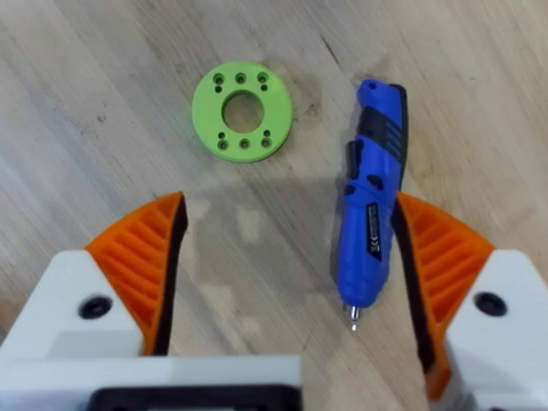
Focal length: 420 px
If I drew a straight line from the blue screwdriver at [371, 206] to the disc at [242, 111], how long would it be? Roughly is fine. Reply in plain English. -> That's roughly 6 in.
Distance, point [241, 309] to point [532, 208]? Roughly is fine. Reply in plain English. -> approx 11 in
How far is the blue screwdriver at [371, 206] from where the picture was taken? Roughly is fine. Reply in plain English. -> 13 in, roughly.
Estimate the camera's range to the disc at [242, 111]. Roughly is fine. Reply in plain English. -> About 15 in.
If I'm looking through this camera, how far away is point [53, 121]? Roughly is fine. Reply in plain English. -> Point [53, 121] sits about 14 in away.
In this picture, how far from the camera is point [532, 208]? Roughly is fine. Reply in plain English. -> The depth is 15 in.
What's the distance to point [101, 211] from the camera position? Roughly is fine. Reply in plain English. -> Close to 15 in.
